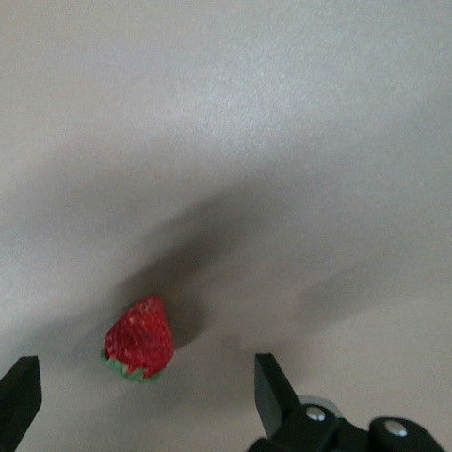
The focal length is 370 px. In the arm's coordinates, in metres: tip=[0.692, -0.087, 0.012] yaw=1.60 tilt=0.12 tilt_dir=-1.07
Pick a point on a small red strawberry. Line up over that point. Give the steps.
Small red strawberry: at (138, 343)
Going straight down, the gripper lands at: (148, 359)
Error right in the image ≈ -0.005 m
Error up in the image ≈ 0.007 m
Image right, in the arm's axes = (cos(yaw), sin(yaw)) = (cos(1.60), sin(1.60)) = (-0.029, 1.000)
Image up, in the arm's axes = (-sin(yaw), cos(yaw)) = (-1.000, -0.029)
Move = error right * image right + error up * image up = -0.005 * (-0.029, 1.000) + 0.007 * (-1.000, -0.029) = (-0.007, -0.005) m
New position = tip + move = (0.692, -0.087) + (-0.007, -0.005) = (0.685, -0.092) m
Distance to move = sqrt((-0.007)^2 + (-0.005)^2) = 0.009 m
Lined up before the move (within 0.02 m)? 0.009 < 0.02, so yes
